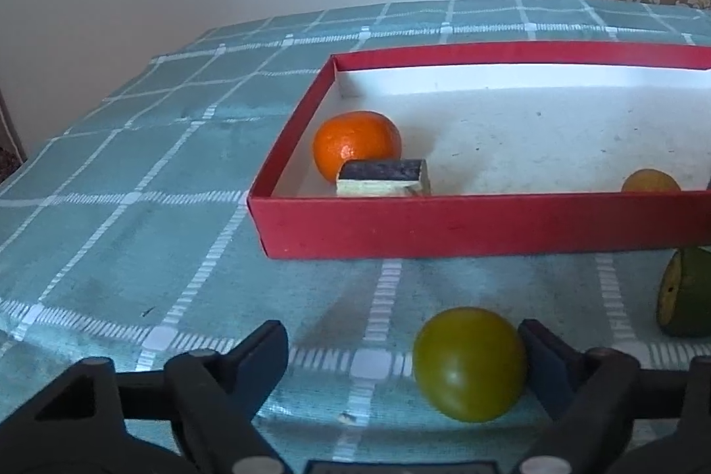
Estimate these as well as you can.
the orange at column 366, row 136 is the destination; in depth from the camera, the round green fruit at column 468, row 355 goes farther
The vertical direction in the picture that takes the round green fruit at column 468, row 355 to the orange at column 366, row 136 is up.
